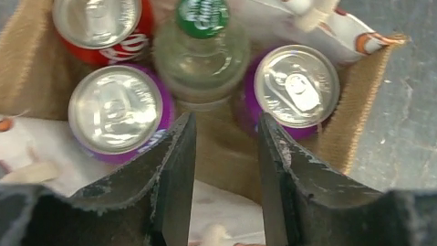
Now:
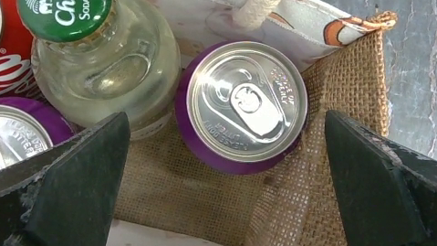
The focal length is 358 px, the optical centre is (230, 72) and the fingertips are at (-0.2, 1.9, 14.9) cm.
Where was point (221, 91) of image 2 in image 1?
[278, 77]
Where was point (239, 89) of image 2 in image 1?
[292, 77]
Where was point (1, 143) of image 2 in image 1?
[125, 92]
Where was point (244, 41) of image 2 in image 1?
[299, 45]
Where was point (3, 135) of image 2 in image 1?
[127, 87]
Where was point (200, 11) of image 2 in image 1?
[269, 16]
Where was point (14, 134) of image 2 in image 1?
[134, 88]
